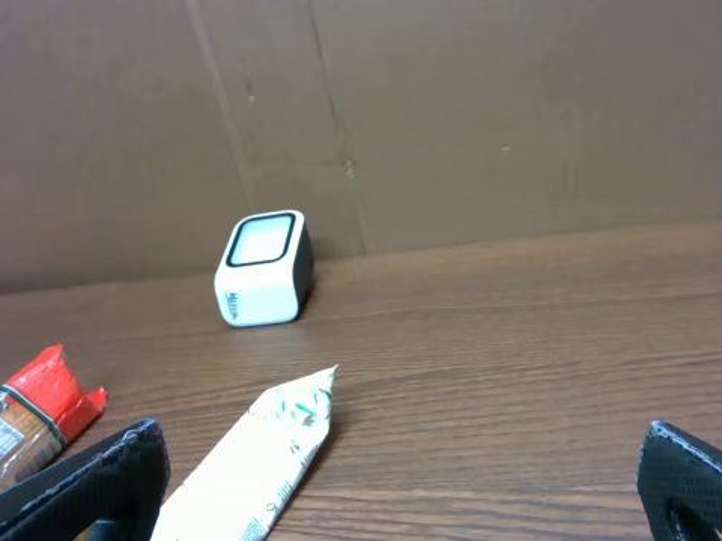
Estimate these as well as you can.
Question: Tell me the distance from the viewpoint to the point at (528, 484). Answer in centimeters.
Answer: 28.6

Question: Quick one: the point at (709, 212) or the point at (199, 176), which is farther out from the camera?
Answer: point at (199, 176)

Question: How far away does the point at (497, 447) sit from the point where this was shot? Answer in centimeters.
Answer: 31.7

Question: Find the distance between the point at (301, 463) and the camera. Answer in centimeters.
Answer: 32.4

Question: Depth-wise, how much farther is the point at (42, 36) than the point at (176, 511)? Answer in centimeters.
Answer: 35.5

